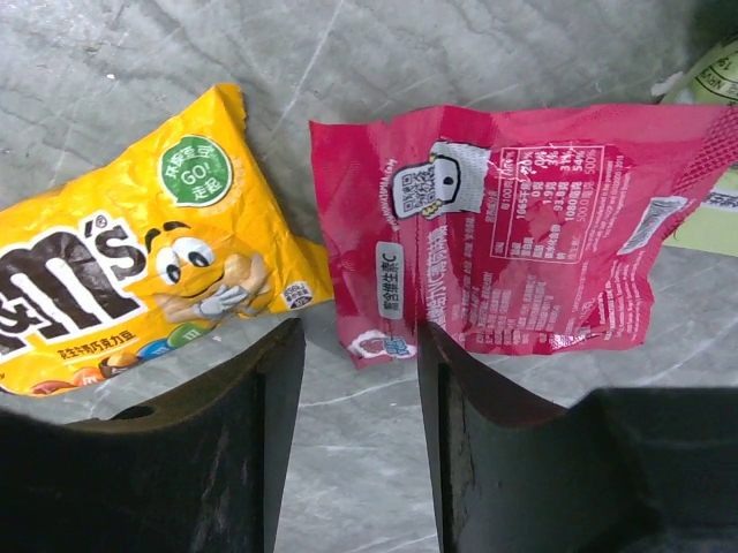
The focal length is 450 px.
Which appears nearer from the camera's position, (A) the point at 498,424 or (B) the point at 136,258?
(A) the point at 498,424

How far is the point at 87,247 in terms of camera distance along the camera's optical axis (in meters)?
0.106

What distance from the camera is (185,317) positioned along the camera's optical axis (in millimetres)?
117

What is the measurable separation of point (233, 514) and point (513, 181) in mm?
96

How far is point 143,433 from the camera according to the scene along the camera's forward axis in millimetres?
52

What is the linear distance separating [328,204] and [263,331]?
58 millimetres

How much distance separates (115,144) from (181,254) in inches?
1.36

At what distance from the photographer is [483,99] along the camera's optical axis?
0.114 m

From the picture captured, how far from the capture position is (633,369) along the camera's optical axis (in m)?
0.178

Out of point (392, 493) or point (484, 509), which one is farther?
point (392, 493)

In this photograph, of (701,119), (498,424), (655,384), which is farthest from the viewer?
(655,384)

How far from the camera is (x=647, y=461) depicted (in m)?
0.032

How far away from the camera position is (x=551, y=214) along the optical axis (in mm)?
118

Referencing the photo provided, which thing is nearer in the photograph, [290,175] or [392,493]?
[290,175]

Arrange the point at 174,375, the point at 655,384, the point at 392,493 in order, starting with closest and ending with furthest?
the point at 174,375
the point at 655,384
the point at 392,493

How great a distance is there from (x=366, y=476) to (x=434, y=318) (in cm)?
10.7

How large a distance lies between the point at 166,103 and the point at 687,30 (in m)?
0.127

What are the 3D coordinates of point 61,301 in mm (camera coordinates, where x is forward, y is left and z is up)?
(112, 79, -7)

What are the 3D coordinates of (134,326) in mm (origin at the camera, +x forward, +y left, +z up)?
(115, 62, -14)

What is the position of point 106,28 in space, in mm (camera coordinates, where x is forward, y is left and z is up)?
(99, 60, 54)

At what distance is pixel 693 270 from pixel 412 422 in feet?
0.383

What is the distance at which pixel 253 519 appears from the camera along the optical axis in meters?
0.093

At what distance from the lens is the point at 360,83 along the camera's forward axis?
0.360 ft
